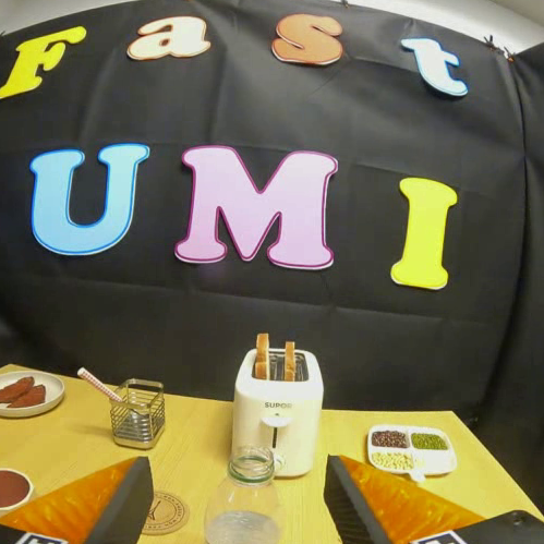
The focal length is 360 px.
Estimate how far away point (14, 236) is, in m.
0.781
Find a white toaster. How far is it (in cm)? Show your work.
Position in the image: (275, 403)
Opposite edges: (233, 406), (320, 417)
Size in the image = √((320 - 233)² + (417 - 406)²) = 88 px
Actual size ≈ 11.5 cm
Depth = focal length · actual size / size in the image = 360 · 11.5 / 88 = 47.0 cm
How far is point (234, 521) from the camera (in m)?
0.210
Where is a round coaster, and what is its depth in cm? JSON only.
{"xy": [169, 512], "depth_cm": 35.9}
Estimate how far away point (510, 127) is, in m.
0.659
